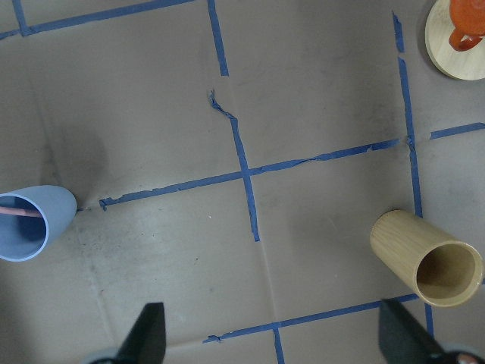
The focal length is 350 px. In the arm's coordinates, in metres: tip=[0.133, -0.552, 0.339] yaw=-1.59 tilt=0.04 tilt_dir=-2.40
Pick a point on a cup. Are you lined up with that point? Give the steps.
Cup: at (467, 13)
Spot straight below the gripper: (246, 193)
Gap right in the picture ≈ 0.212 m
Gap up in the picture ≈ 0.194 m
Picture right, in the arm's axes = (cos(yaw), sin(yaw)) = (cos(-1.59), sin(-1.59)) = (-0.019, -1.000)
Picture up, in the arm's axes = (-sin(yaw), cos(yaw)) = (1.000, -0.019)
Move = gap right × picture right + gap up × picture up = 0.212 × (-0.019, -1.000) + 0.194 × (1.000, -0.019) = (0.190, -0.216) m
Target = tip + move = (0.133, -0.552) + (0.190, -0.216) = (0.323, -0.768) m
Distance to move = √(0.190² + (-0.216)²) = 0.288 m
Lined up (within 0.02 m)? 0.288 ≥ 0.02, so no
